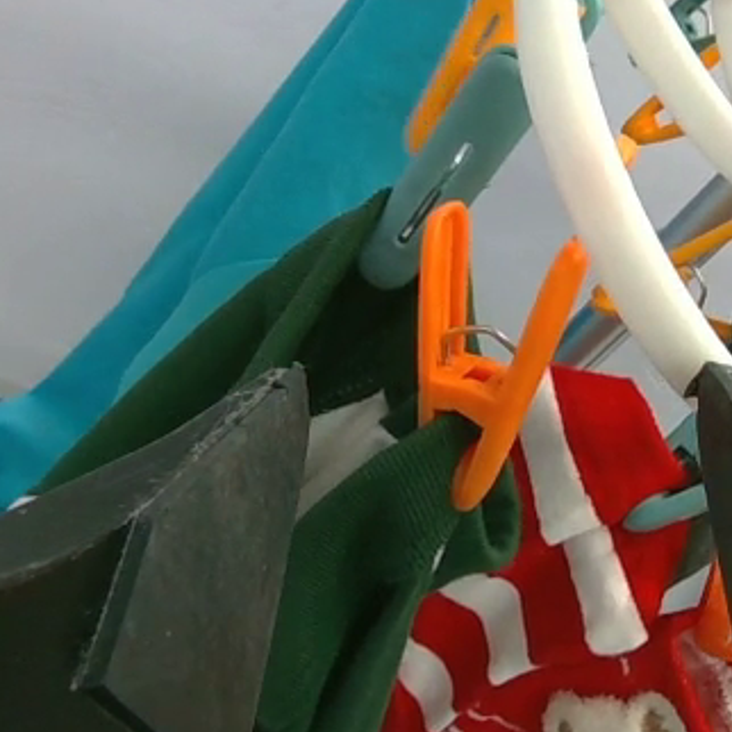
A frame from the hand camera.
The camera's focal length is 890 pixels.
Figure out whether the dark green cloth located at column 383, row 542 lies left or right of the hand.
left

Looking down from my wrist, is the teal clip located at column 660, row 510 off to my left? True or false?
false

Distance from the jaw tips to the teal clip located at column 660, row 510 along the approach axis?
1.0 centimeters

